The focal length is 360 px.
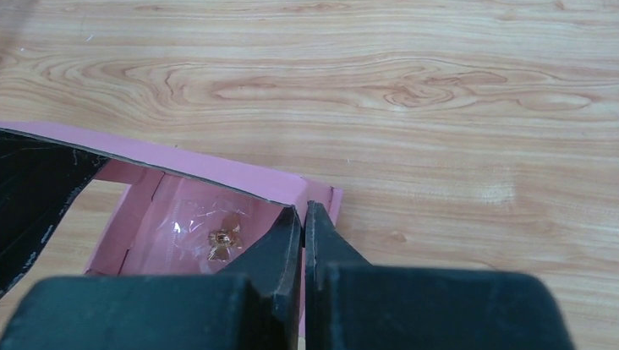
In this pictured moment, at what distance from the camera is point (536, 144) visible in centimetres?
22.7

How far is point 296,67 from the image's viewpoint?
270 mm

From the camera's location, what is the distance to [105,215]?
9.57 inches

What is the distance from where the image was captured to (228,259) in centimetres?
22.5

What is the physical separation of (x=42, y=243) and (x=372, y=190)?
17.0cm

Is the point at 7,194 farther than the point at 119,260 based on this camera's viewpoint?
No

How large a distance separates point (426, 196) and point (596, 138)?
11.1cm

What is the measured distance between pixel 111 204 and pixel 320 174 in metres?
0.14

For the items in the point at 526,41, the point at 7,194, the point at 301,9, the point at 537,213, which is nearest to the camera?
the point at 7,194

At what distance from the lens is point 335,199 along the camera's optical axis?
226 millimetres

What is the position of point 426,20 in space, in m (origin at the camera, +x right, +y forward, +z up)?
(0.088, 0.272, 0.116)

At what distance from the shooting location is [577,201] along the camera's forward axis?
211mm

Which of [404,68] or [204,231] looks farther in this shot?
[404,68]

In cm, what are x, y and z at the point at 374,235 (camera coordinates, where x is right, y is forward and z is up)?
(3.9, 21.8, -3.6)

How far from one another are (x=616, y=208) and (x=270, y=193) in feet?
0.68

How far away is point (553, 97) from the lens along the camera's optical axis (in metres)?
0.24

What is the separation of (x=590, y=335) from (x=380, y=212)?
4.76 inches

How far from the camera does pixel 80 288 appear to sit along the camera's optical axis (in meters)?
0.03

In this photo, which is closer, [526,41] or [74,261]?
[74,261]

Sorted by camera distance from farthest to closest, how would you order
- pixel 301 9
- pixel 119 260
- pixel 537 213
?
pixel 301 9, pixel 119 260, pixel 537 213

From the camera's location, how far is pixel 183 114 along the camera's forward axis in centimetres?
26.6

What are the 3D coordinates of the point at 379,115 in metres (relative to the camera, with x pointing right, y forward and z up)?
(0.047, 0.247, 0.041)

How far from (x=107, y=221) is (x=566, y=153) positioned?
29.6cm
